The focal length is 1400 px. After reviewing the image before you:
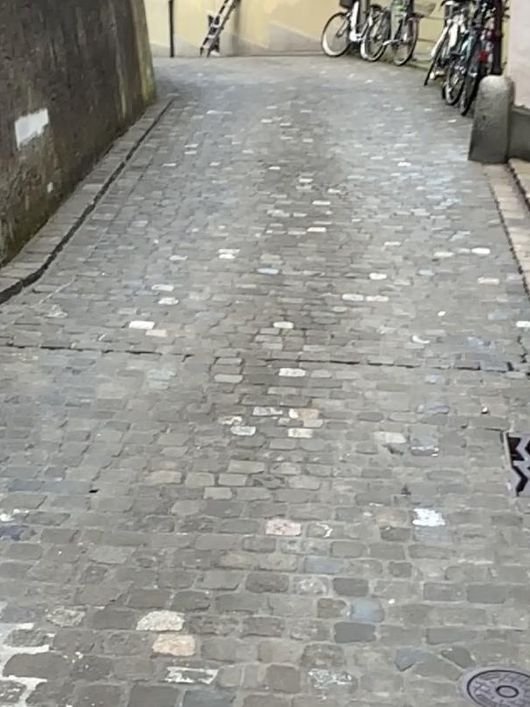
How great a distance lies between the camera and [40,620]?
2.99 metres

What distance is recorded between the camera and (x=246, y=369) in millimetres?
4691

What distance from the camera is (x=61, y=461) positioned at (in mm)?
3868

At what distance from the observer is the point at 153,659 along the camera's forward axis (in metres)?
2.84

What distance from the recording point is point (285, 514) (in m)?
3.56
